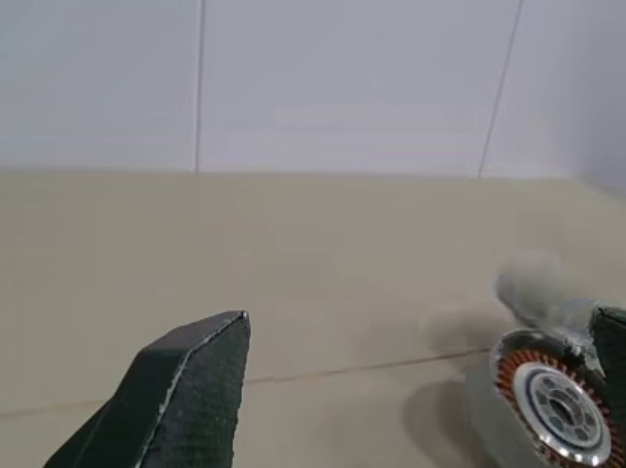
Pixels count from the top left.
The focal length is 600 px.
**Question:** How much distance separates the camera from pixel column 623, row 345? Round it. Tell me briefly.
**Answer:** It's about 3in away.

**Question:** If I'm looking through this camera, how far away is pixel column 623, row 408? Round it. Tell me briefly.
**Answer:** About 3in from the camera.

**Question:** Could you tell me how far apart pixel column 475, row 458 and pixel column 233, row 14 really are? Round it. Tell me briefly.
**Answer:** Around 19in.

**Question:** how much deeper in the frame is pixel column 487, row 131 than pixel column 222, row 65
Round it. Tell me briefly.
**Answer:** 6in, approximately.

**Question:** Pixel column 233, row 14 is how far from the camera? Round it. Tell me briefly.
**Answer:** 23in, roughly.

**Question:** What's the camera depth reading for pixel column 224, row 372? Round it. Tell me briefly.
**Answer:** About 4in.

**Question:** Q: distance between pixel column 623, row 345 and pixel column 222, row 65? Round it. Tell me briefly.
**Answer:** I get 22in.

